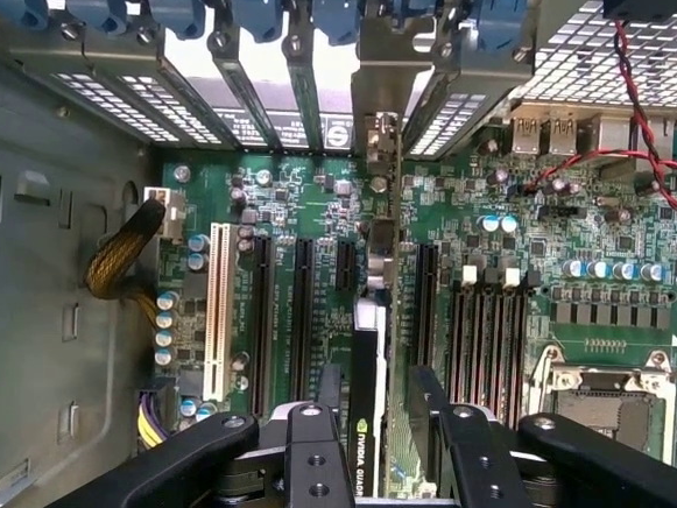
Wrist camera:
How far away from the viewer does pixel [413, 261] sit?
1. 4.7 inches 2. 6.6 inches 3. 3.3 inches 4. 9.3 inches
4
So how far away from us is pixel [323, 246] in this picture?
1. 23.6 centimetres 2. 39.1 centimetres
1
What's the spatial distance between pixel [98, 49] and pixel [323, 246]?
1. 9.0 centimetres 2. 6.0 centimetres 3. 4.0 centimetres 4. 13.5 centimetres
4
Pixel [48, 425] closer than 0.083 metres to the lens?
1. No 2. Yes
1
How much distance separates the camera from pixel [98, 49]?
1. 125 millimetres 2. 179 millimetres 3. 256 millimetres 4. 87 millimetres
1
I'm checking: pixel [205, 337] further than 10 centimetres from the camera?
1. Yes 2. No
1
